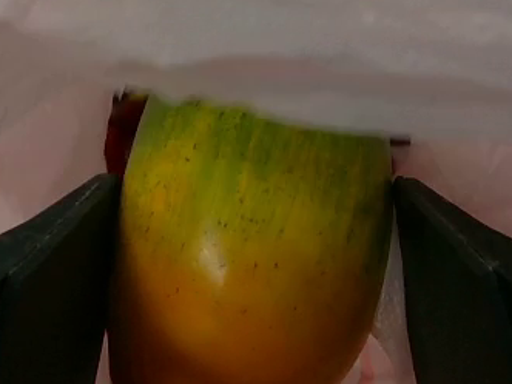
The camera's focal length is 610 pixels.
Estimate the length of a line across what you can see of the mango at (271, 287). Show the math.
True size: about 5.2 cm
Edge pixels: (115, 267), (377, 302)
Size in the image = sqrt((377 - 115)^2 + (302 - 267)^2) = 264 px
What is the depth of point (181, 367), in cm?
10.7
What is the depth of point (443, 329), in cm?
10.3
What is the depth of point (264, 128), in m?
0.120
